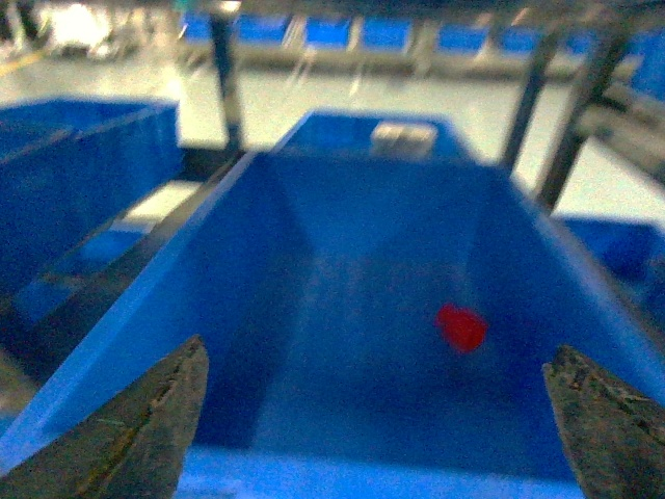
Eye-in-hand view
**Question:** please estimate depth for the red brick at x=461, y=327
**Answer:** around 49.2 centimetres

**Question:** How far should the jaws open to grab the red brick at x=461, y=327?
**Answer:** around 6.6 centimetres

